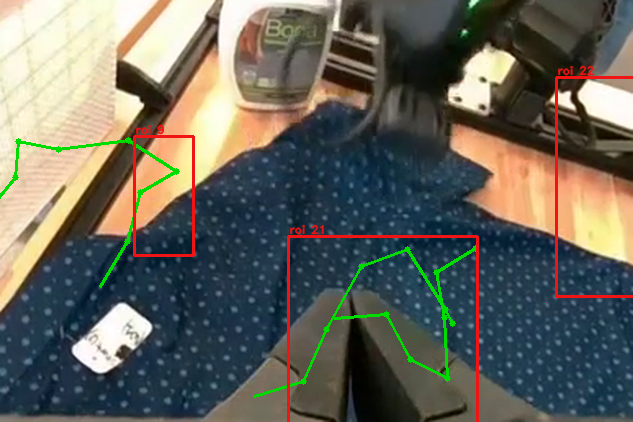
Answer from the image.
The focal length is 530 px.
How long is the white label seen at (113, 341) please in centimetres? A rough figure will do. 5 centimetres.
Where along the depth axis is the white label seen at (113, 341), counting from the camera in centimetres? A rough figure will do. 38 centimetres.
